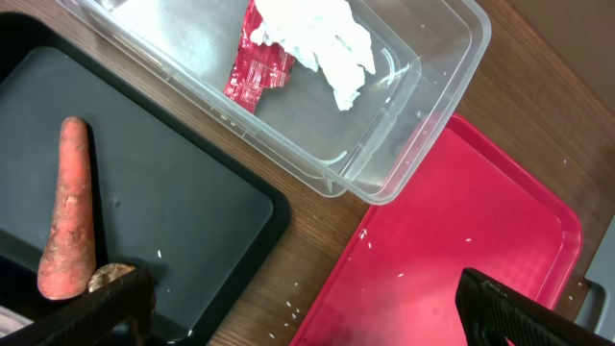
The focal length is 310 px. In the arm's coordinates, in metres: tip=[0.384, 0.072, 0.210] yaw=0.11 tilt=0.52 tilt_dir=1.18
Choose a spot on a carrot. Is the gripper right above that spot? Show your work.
Carrot: pixel (67, 265)
Spot straight below the gripper: (248, 206)
Offset right in the picture ≈ -0.140 m
Offset up in the picture ≈ -0.040 m
Picture right, in the arm's axes = (cos(yaw), sin(yaw)) = (cos(0.11), sin(0.11)) = (0.994, 0.110)
Picture up, in the arm's axes = (-sin(yaw), cos(yaw)) = (-0.110, 0.994)
Move = offset right · picture right + offset up · picture up = -0.140 · (0.994, 0.110) + (-0.040) · (-0.110, 0.994) = (-0.135, -0.055) m
Goal = tip + move = (0.384, 0.072) + (-0.135, -0.055) = (0.249, 0.017) m
Length of the move = √((-0.135)² + (-0.055)²) = 0.146 m
Lined up (within 0.02 m)? 0.146 ≥ 0.02, so no
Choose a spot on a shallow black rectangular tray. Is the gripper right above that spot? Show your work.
Shallow black rectangular tray: pixel (186, 206)
Spot straight below the gripper: (248, 206)
Offset right in the picture ≈ -0.057 m
Offset up in the picture ≈ 0.001 m
Picture right, in the arm's axes = (cos(yaw), sin(yaw)) = (cos(0.11), sin(0.11)) = (0.994, 0.110)
Picture up, in the arm's axes = (-sin(yaw), cos(yaw)) = (-0.110, 0.994)
Move = offset right · picture right + offset up · picture up = -0.057 · (0.994, 0.110) + 0.001 · (-0.110, 0.994) = (-0.057, -0.005) m
Goal = tip + move = (0.384, 0.072) + (-0.057, -0.005) = (0.327, 0.067) m
Length of the move = √((-0.057)² + (-0.005)²) = 0.057 m
Lined up (within 0.02 m)? 0.057 ≥ 0.02, so no
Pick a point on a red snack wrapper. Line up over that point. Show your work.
Red snack wrapper: pixel (263, 62)
Spot straight below the gripper: (248, 206)
Offset right in the picture ≈ 0.011 m
Offset up in the picture ≈ 0.134 m
Picture right, in the arm's axes = (cos(yaw), sin(yaw)) = (cos(0.11), sin(0.11)) = (0.994, 0.110)
Picture up, in the arm's axes = (-sin(yaw), cos(yaw)) = (-0.110, 0.994)
Move = offset right · picture right + offset up · picture up = 0.011 · (0.994, 0.110) + 0.134 · (-0.110, 0.994) = (-0.004, 0.134) m
Goal = tip + move = (0.384, 0.072) + (-0.004, 0.134) = (0.380, 0.206) m
Length of the move = √((-0.004)² + 0.134²) = 0.134 m
Already lined up (within 0.02 m)? 0.134 ≥ 0.02, so no
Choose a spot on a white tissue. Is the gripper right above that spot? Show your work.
White tissue: pixel (310, 25)
Spot straight below the gripper: (248, 206)
Offset right in the picture ≈ 0.051 m
Offset up in the picture ≈ 0.166 m
Picture right, in the arm's axes = (cos(yaw), sin(yaw)) = (cos(0.11), sin(0.11)) = (0.994, 0.110)
Picture up, in the arm's axes = (-sin(yaw), cos(yaw)) = (-0.110, 0.994)
Move = offset right · picture right + offset up · picture up = 0.051 · (0.994, 0.110) + 0.166 · (-0.110, 0.994) = (0.032, 0.171) m
Goal = tip + move = (0.384, 0.072) + (0.032, 0.171) = (0.416, 0.243) m
Length of the move = √(0.032² + 0.171²) = 0.174 m
Lined up (within 0.02 m)? 0.174 ≥ 0.02, so no
